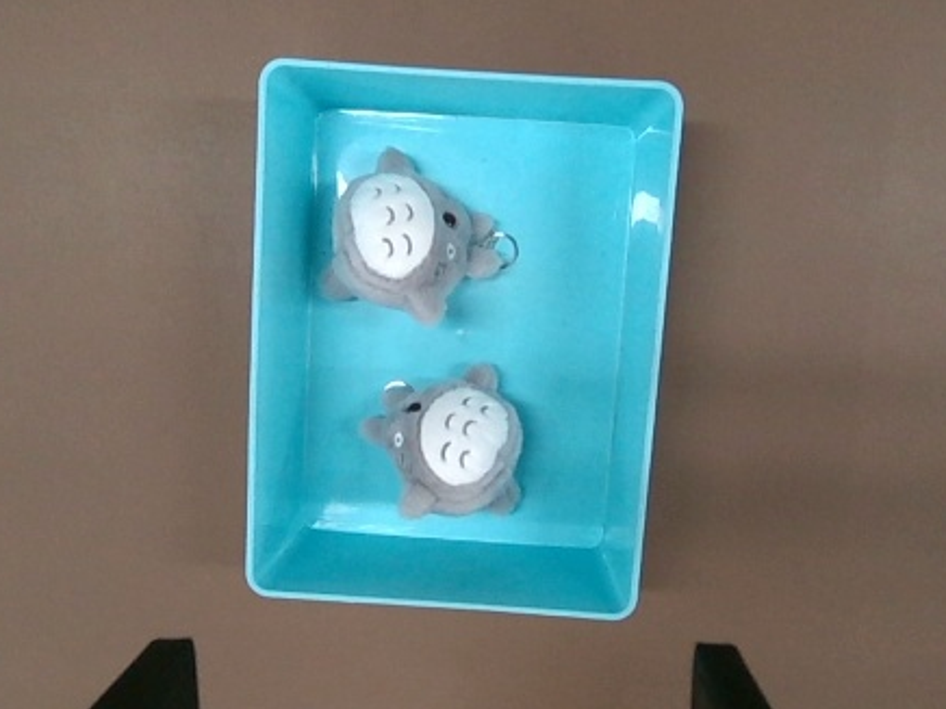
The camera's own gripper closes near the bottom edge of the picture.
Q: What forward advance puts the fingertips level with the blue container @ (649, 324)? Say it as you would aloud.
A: thirty-five centimetres
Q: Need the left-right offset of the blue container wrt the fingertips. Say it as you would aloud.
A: ten centimetres right
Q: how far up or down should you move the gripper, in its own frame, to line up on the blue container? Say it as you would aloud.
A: six centimetres up
